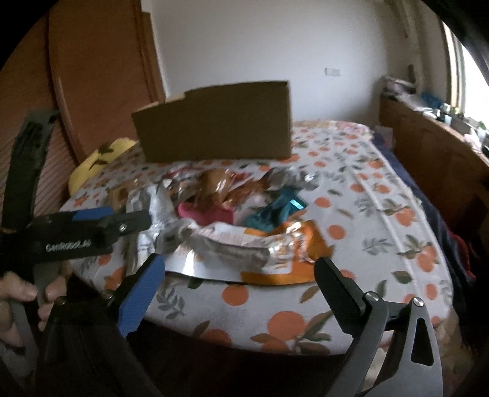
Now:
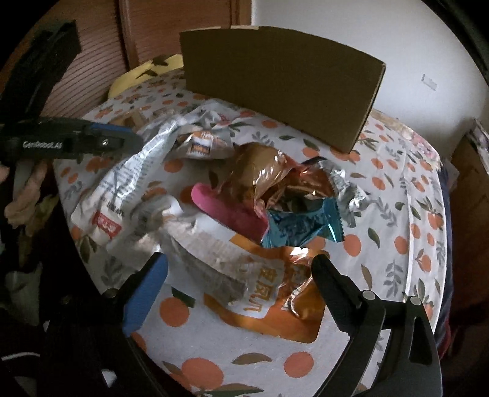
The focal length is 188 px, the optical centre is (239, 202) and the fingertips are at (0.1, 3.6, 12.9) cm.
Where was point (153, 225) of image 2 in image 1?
[182, 238]
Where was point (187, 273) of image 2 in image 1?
[221, 262]
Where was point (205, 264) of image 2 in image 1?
[235, 246]
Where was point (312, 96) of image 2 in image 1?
[249, 129]
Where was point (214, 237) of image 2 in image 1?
[232, 233]
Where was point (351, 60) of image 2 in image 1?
[262, 91]
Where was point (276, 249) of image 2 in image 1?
[276, 229]
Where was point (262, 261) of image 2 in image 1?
[272, 236]
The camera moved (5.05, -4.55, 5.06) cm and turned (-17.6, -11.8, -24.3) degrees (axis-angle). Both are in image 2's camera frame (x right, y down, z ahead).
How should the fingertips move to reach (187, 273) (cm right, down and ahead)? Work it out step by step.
Match in image 1: (221, 262)
Lens distortion: small
Without the rotation = (221, 262) rotated by (17.6, 11.8, 24.3) degrees = (249, 200)
Parallax in y = 200 - 273 = -73 px
Pixels from centre = 200 - 202 = -2 px
Depth = (focal length * move down - pixels from centre * move ahead) / parallax = (188 * (-4.55) - (-2) * 5.06) / (-73) = (-855.4 - (-10.12)) / (-73) = -845.28 / (-73) = 11.6 cm
Right of the camera ~ -3.4 cm
Down from the camera ~ 4.8 cm
From the fingertips = (right, down, depth) - fingertips = (-3.4, 4.8, 11.6) - (0.1, 3.6, 12.9) = (-3.5, 1.2, -1.3) cm
Would the fingertips close on that exact spot? maybe
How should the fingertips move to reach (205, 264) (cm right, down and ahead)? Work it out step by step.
Match in image 1: (235, 246)
Lens distortion: small
Without the rotation = (235, 246) rotated by (17.6, 11.8, 24.3) degrees = (267, 192)
Parallax in y = 192 - 264 = -72 px
Pixels from centre = 192 - 202 = -10 px
Depth = (focal length * move down - pixels from centre * move ahead) / parallax = (188 * (-4.55) - (-10) * 5.06) / (-72) = (-855.4 - (-50.6)) / (-72) = -804.8 / (-72) = 11.2 cm
Right of the camera ~ -2.1 cm
Down from the camera ~ 3.9 cm
From the fingertips = (right, down, depth) - fingertips = (-2.1, 3.9, 11.2) - (0.1, 3.6, 12.9) = (-2.2, 0.3, -1.7) cm
Would the fingertips close on that exact spot? maybe
